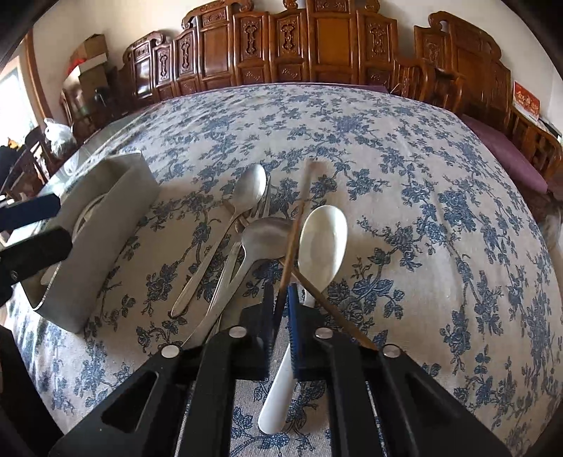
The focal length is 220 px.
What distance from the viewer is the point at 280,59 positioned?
0.90 m

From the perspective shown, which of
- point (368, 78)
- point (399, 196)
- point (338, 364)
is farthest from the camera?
point (368, 78)

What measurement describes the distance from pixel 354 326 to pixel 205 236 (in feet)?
0.45

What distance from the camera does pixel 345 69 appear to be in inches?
33.43

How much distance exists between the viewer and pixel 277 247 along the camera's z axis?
15.4 centimetres

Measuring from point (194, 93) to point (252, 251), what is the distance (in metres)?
1.49

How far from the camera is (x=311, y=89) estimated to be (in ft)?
1.47

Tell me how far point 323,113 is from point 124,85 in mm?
1994

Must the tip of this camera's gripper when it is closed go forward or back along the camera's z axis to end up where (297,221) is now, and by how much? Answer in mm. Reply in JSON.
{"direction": "forward", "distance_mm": 41}

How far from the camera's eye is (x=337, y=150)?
24.7cm

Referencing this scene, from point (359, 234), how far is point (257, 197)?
0.296ft

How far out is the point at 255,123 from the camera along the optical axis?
0.32 metres

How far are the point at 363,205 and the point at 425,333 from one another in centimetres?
12.1

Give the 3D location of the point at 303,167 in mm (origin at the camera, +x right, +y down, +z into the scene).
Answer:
(26, -76, 228)

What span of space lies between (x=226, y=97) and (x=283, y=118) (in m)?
0.27

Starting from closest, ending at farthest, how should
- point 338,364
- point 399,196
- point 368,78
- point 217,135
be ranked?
point 338,364, point 399,196, point 217,135, point 368,78

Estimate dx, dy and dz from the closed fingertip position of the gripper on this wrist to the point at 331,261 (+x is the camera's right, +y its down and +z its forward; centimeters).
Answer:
(3.3, -2.0, 1.4)

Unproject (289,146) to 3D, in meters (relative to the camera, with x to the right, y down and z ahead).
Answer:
(0.011, -0.116, 0.260)

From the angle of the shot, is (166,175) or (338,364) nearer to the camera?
(338,364)

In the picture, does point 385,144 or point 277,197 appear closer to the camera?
point 277,197

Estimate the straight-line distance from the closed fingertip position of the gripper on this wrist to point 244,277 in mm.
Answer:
32

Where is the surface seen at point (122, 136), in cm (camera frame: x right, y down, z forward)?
(-44.4, -28.5, 44.2)

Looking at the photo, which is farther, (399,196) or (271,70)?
(271,70)

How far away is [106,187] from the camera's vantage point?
237 millimetres

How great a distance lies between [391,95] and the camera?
431 millimetres

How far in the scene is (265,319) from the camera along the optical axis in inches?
3.48

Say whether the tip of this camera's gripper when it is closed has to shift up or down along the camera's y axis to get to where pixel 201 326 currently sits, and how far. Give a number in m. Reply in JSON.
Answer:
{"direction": "down", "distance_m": 0.023}
